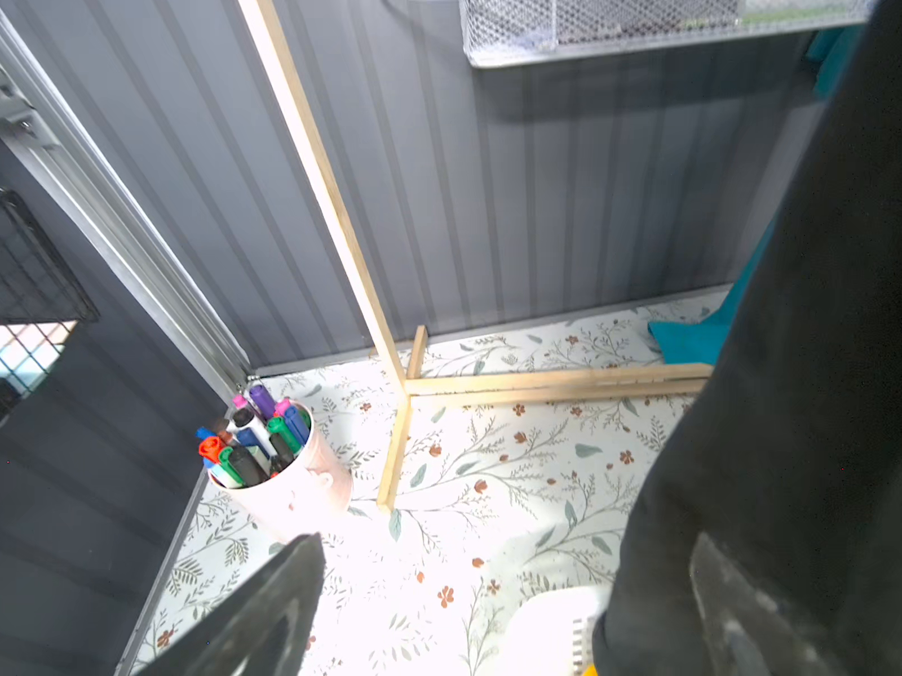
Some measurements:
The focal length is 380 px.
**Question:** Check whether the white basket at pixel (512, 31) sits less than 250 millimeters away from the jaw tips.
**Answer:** No.

